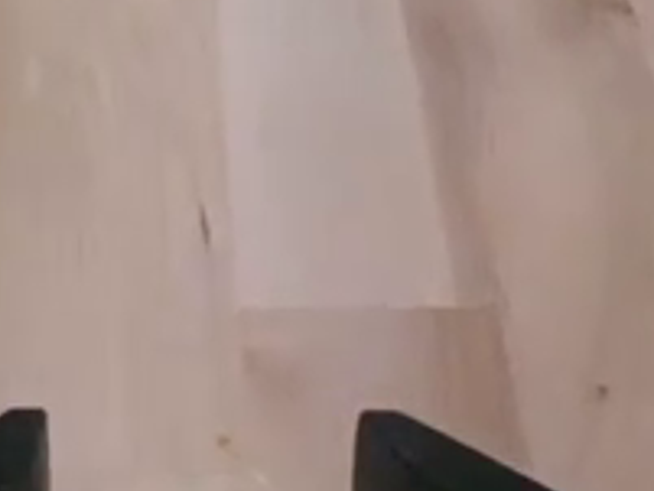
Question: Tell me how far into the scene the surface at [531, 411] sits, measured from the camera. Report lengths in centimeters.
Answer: 18.6 centimeters.

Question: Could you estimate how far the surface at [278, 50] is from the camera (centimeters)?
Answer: The surface at [278, 50] sits about 23.4 centimeters away.

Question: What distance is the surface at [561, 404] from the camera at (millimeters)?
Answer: Close to 187 millimeters.

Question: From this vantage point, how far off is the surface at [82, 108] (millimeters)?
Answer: 217 millimeters.

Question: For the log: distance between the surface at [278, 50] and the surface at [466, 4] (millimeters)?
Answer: ~45 millimeters

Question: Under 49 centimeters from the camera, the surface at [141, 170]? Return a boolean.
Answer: true

